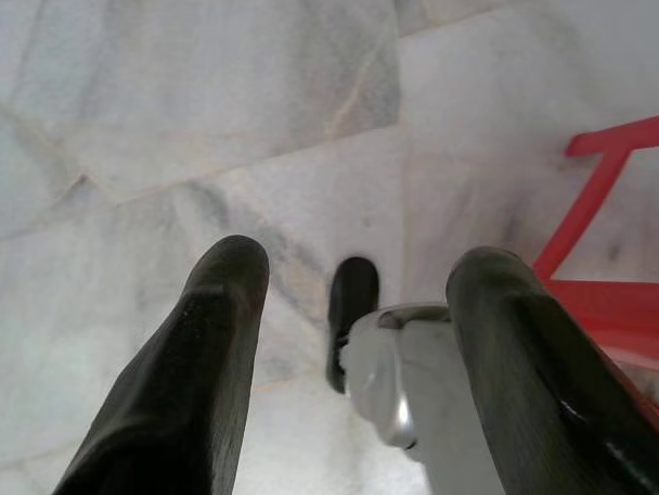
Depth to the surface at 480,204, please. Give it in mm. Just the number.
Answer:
662
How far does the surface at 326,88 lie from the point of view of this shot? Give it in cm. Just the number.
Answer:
65.7
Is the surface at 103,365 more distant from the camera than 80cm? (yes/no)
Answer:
no
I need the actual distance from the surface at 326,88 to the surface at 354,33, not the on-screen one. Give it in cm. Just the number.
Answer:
9.4
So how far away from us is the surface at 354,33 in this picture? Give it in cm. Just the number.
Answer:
65.9
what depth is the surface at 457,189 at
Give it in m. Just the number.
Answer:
0.661
